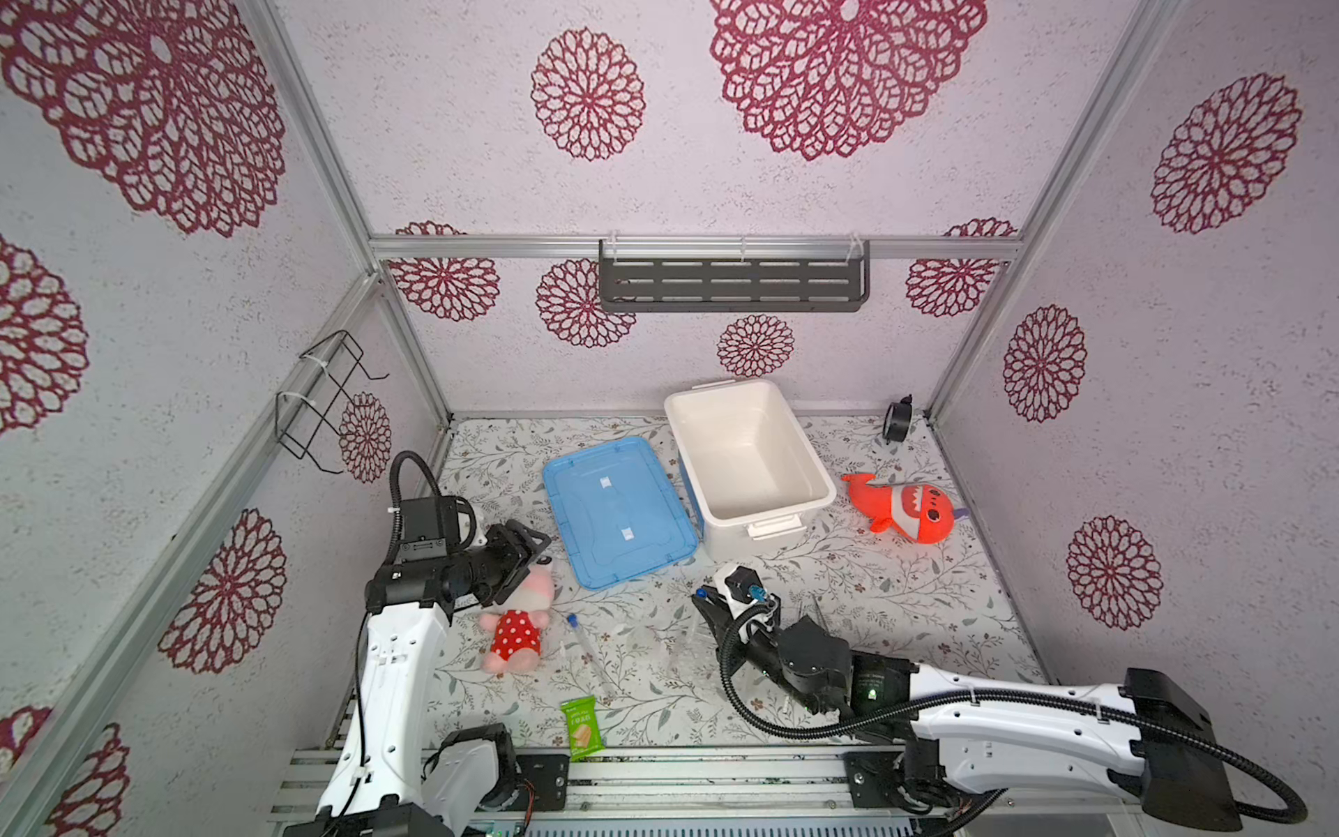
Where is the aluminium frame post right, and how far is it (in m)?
(983, 348), 1.105 m
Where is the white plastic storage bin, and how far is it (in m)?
(751, 468), 1.151 m
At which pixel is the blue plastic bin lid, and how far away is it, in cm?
(617, 517), 106.6 cm
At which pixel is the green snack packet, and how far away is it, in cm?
(585, 738), 78.5 cm
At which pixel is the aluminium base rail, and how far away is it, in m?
(793, 785), 0.769 m
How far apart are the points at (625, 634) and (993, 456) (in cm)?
84.1
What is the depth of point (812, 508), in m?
0.87
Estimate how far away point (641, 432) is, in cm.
121.1
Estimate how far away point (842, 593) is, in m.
0.95
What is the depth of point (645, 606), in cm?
93.2
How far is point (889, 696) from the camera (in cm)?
54.2
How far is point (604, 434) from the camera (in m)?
1.21
